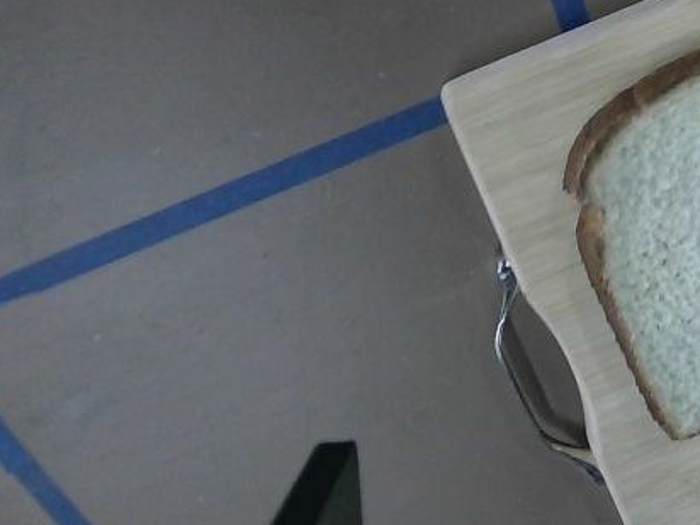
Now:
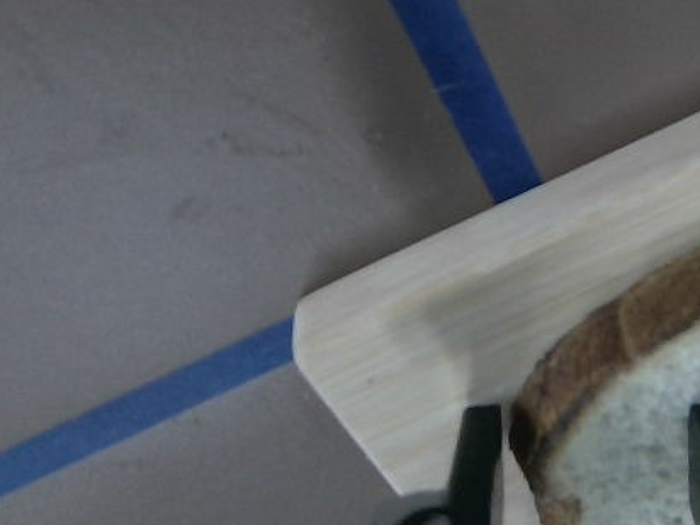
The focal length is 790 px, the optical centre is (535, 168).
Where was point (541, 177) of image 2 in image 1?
[590, 18]
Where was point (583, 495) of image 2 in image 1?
[607, 208]
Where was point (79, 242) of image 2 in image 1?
[330, 30]
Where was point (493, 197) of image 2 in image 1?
[562, 28]
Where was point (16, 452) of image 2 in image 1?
[264, 172]
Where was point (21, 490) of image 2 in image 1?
[261, 201]
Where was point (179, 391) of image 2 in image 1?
[366, 140]
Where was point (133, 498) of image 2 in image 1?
[324, 218]
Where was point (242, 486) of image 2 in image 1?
[391, 219]
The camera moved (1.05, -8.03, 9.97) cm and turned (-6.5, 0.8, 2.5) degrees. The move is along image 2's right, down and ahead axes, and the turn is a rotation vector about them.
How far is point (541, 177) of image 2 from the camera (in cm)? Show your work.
Same point in image 1: (590, 18)
Lens distortion: small
With the camera's turn undone = (590, 18) rotated by (6.5, -0.8, -2.5) degrees = (572, -79)
Shift in y = -79 - 177 = -256 px
Pixels from centre = -79 - 168 = -247 px
Depth = (focal length * move down - pixels from centre * move ahead) / shift = (790 * (-8.03) - (-247) * 9.97) / (-256) = (-6343.7 - (-2462.59)) / (-256) = -3881.11 / (-256) = 15.2 cm
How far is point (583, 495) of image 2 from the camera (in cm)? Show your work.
Same point in image 1: (607, 208)
Lens distortion: small
With the camera's turn undone = (607, 208) rotated by (6.5, -0.8, -2.5) degrees = (596, 115)
Shift in y = 115 - 495 = -380 px
Pixels from centre = 115 - 168 = -53 px
Depth = (focal length * move down - pixels from centre * move ahead) / shift = (790 * (-8.03) - (-53) * 9.97) / (-380) = (-6343.7 - (-528.41)) / (-380) = -5815.29 / (-380) = 15.3 cm
